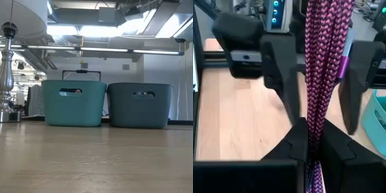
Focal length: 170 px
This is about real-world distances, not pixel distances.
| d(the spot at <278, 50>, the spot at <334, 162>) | 10.7 cm |
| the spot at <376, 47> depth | 14.4 cm |
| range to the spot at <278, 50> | 14.9 cm |
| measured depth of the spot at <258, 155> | 41.0 cm |
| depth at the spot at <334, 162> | 6.9 cm |
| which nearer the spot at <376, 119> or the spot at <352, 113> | the spot at <352, 113> |
